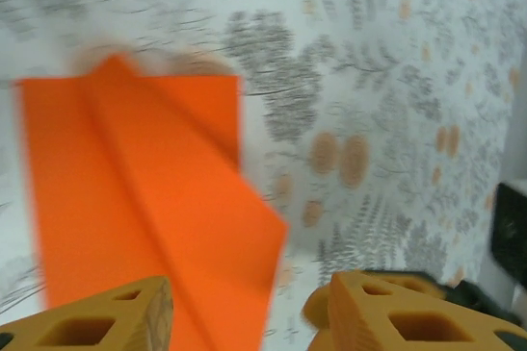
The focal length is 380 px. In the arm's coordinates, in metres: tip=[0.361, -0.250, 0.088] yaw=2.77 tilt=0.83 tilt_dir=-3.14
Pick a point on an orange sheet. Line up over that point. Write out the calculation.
Orange sheet: at (141, 191)
Going straight down, the gripper lands at: (110, 221)
Error right in the picture ≈ 0.011 m
Error up in the picture ≈ 0.010 m
Picture right, in the arm's axes = (cos(yaw), sin(yaw)) = (cos(2.77), sin(2.77)) = (-0.932, 0.363)
Picture up, in the arm's axes = (-sin(yaw), cos(yaw)) = (-0.363, -0.932)
Move = error right · picture right + error up · picture up = 0.011 · (-0.932, 0.363) + 0.010 · (-0.363, -0.932) = (-0.014, -0.005) m
Target = tip + move = (0.361, -0.250) + (-0.014, -0.005) = (0.347, -0.255) m
Distance to move = √((-0.014)² + (-0.005)²) = 0.015 m
Lined up before the move (within 0.02 m)? 0.015 < 0.02, so yes
